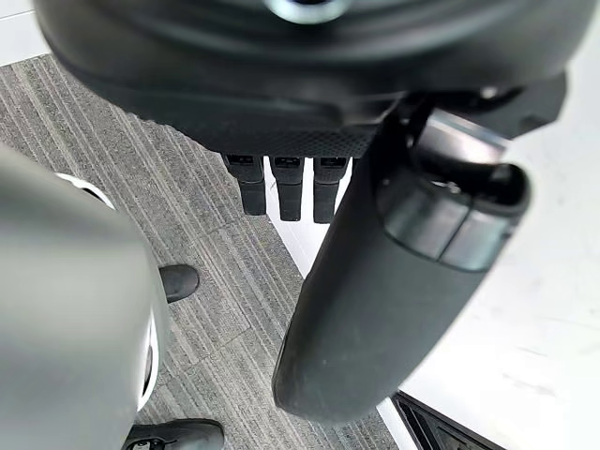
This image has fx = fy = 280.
> camera to the spot at (554, 374) distance pls
Give it in m. Format: JSON
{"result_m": 0.202}
> From the camera's point of view, which is nearer: the spot at (523, 253) or the spot at (577, 34)? Format: JSON
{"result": "spot at (577, 34)"}
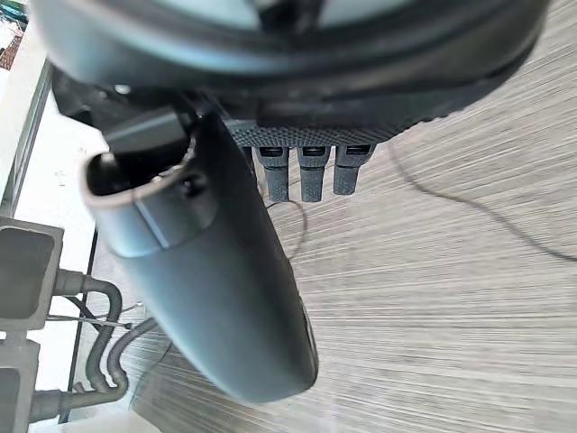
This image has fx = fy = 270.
> camera to the spot at (141, 17) distance pls
Give it in m. Format: JSON
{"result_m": 0.037}
> From the camera's point of view, which is nearer: the spot at (463, 238) or the spot at (292, 128)? Format: JSON
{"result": "spot at (292, 128)"}
